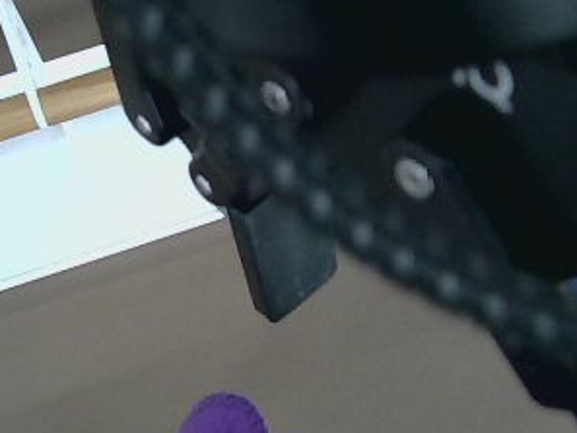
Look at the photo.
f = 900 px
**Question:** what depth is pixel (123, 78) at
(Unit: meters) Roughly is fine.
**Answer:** Roughly 0.20 meters from the viewpoint.

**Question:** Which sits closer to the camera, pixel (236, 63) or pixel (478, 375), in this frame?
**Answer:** Pixel (236, 63), I think.

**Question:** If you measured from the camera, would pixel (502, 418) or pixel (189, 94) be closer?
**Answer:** Pixel (189, 94), I think.

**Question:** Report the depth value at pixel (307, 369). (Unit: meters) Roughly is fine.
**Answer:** Around 0.40 meters.

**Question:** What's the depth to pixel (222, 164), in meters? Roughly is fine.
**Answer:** Estimated at 0.19 meters.

